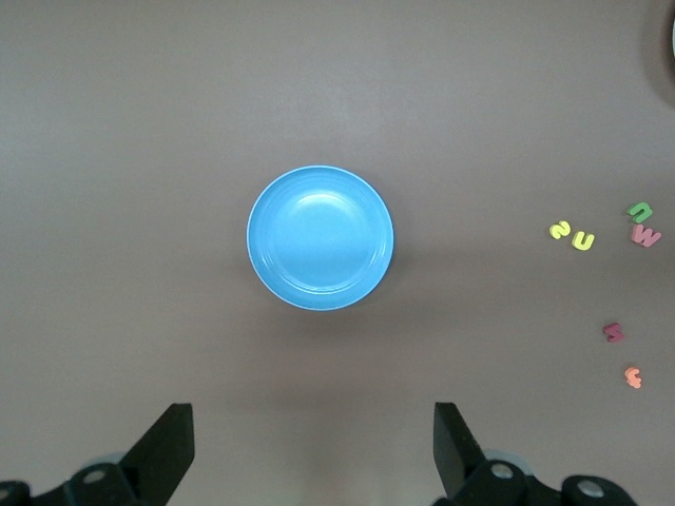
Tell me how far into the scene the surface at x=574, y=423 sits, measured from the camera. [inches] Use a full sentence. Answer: The depth at the surface at x=574, y=423 is 24.2 inches.
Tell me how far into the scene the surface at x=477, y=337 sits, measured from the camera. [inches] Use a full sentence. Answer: The depth at the surface at x=477, y=337 is 23.4 inches.
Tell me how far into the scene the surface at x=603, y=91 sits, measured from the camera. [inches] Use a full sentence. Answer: The depth at the surface at x=603, y=91 is 20.5 inches.
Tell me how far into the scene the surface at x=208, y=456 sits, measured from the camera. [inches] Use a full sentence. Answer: The depth at the surface at x=208, y=456 is 25.6 inches.
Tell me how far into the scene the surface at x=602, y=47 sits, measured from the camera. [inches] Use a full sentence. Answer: The depth at the surface at x=602, y=47 is 20.1 inches.
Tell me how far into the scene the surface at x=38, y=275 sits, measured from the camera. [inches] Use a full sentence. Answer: The depth at the surface at x=38, y=275 is 23.5 inches.
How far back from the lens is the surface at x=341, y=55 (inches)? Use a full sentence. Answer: From the lens, the surface at x=341, y=55 is about 20.5 inches away.
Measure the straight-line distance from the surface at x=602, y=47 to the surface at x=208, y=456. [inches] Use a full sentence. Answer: The distance of the surface at x=602, y=47 from the surface at x=208, y=456 is about 31.8 inches.
